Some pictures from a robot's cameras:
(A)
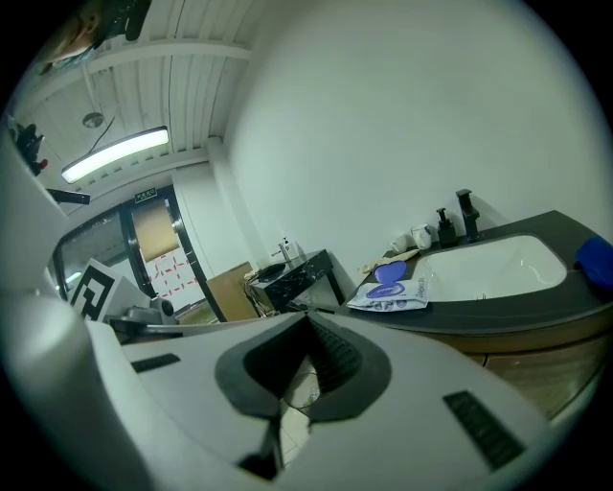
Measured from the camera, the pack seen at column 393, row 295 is 31.8 centimetres away.
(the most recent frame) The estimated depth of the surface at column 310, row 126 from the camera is 73.2 centimetres.
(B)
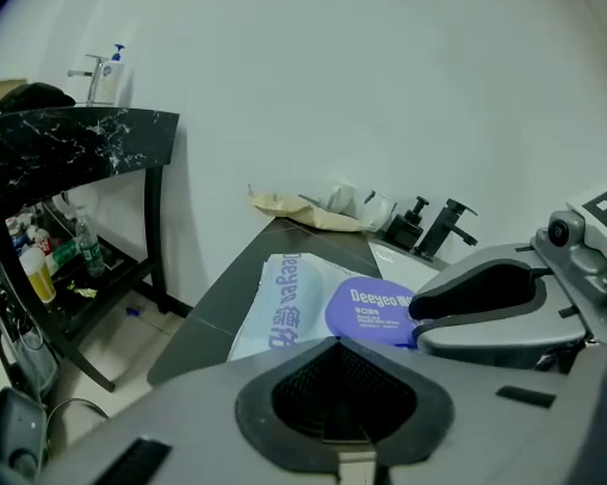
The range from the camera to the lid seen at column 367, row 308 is 12.6 centimetres.
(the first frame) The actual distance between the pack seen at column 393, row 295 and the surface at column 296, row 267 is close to 60.2 centimetres.
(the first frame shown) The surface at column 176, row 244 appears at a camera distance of 167.1 centimetres.
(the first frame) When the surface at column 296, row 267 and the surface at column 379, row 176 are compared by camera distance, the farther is the surface at column 296, row 267.
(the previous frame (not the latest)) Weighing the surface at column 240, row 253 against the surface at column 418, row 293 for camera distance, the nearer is the surface at column 418, row 293.
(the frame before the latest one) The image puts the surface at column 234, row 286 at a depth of 171.6 centimetres.
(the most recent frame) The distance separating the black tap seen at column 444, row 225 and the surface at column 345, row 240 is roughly 30.9 centimetres.
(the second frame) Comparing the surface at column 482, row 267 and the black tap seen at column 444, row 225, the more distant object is the black tap seen at column 444, row 225.
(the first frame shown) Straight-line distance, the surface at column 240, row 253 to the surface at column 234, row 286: 45.6 centimetres.
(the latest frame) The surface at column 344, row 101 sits 37.0 centimetres from the camera.
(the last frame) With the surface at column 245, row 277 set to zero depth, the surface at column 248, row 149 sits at 30.2 centimetres.
